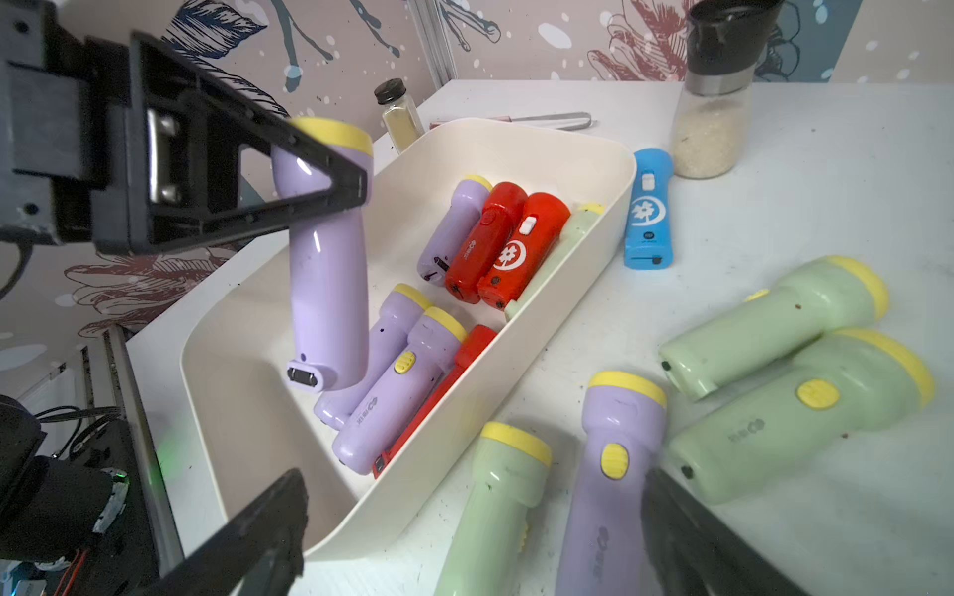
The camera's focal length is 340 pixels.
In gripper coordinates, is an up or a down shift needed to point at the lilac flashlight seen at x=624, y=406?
Down.

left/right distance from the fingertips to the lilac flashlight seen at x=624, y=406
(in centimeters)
Right: 8.3 centimeters.

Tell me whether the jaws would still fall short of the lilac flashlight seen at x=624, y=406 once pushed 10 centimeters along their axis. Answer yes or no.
No.

